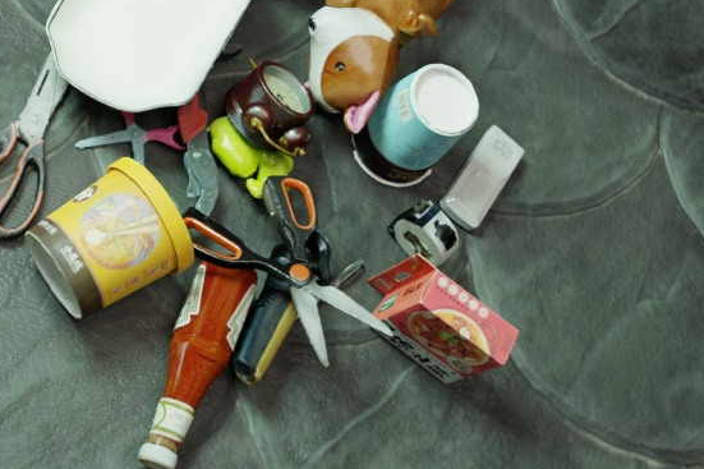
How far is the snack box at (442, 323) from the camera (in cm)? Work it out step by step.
Edge pixels: (377, 274), (498, 367)
Real size across the line of sight ~ 15.0 cm
Apparent size = sqrt((498 - 377)**2 + (367 - 274)**2) = 153 px
Focal length ~ 1170 px
Depth = focal length * real size / apparent size = 1170 * 15.0 / 153 = 114.7 cm
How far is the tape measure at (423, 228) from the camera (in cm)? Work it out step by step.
Edge pixels: (406, 209), (448, 260)
Real size across the line of sight ~ 6.7 cm
Apparent size = sqrt((448 - 406)**2 + (260 - 209)**2) = 66 px
Depth = focal length * real size / apparent size = 1170 * 6.7 / 66 = 118.8 cm
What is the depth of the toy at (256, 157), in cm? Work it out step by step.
Edge pixels: (220, 116), (279, 177)
Real size across the line of sight ~ 8.6 cm
Apparent size = sqrt((279 - 220)**2 + (177 - 116)**2) = 85 px
Depth = focal length * real size / apparent size = 1170 * 8.6 / 85 = 118.4 cm
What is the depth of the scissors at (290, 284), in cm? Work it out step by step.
Edge pixels: (295, 180), (386, 336)
Real size across the line of sight ~ 16.9 cm
Apparent size = sqrt((386 - 295)**2 + (336 - 180)**2) = 181 px
Depth = focal length * real size / apparent size = 1170 * 16.9 / 181 = 109.2 cm
